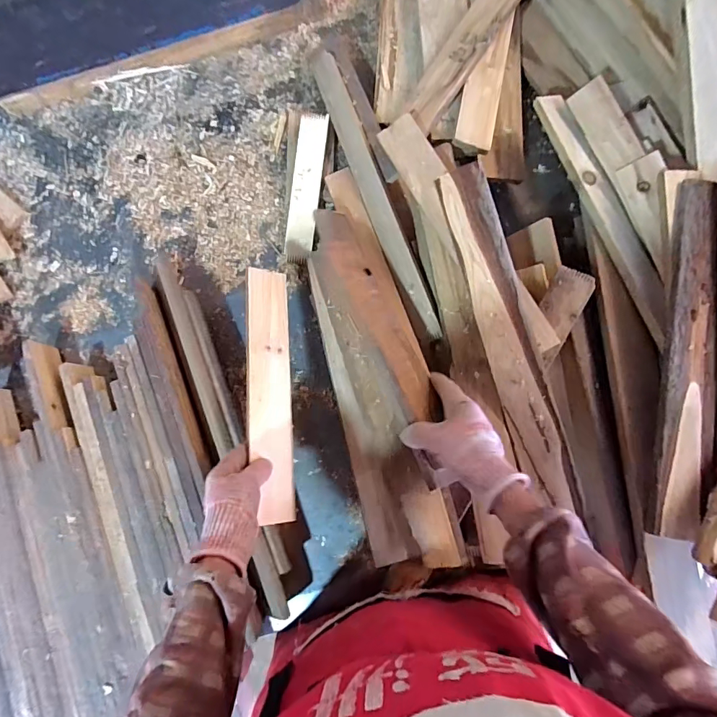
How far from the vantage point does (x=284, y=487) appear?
0.535 meters

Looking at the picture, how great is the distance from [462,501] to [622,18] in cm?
72.6

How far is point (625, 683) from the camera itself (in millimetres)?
305

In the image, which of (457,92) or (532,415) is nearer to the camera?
(532,415)

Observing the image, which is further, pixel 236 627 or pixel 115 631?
pixel 115 631

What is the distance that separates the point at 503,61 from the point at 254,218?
0.453 m

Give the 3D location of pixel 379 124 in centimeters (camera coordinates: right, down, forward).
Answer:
(3.3, -37.2, 66.7)

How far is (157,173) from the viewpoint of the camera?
0.713 meters

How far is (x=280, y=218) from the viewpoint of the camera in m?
0.704

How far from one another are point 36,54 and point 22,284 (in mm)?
348

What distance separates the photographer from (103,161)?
0.718 m

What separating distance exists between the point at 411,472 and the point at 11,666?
1.962 ft

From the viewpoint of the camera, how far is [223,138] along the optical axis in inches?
28.44

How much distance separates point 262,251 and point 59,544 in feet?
1.700

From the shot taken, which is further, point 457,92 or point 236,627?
point 457,92

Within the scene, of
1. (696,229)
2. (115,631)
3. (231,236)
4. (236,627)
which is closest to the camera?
(236,627)

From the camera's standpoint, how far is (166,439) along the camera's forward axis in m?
0.599

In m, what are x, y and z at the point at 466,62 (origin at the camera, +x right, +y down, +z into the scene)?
(0.158, -0.433, 0.614)

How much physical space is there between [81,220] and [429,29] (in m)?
0.643

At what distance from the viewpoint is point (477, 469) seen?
17.09 inches

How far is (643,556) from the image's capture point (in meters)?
0.460

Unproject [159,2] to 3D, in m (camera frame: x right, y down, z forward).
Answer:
(-0.249, -0.447, 0.527)

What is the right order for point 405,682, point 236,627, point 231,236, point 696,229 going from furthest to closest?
point 231,236 > point 696,229 > point 236,627 > point 405,682
